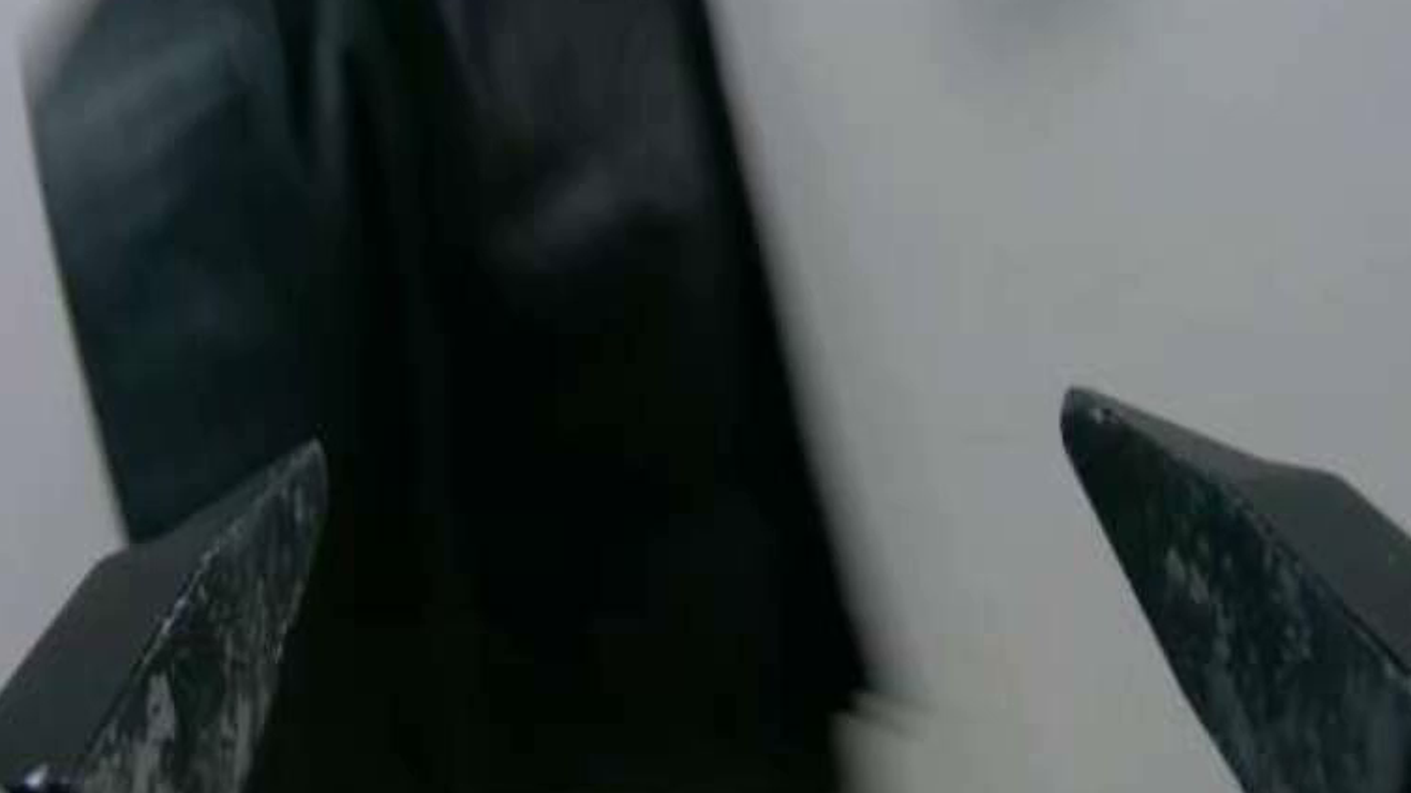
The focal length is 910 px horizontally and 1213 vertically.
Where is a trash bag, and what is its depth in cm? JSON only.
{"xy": [396, 195], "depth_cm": 35.0}
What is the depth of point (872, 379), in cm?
36.2
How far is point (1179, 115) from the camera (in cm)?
32.4
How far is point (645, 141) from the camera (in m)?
0.309
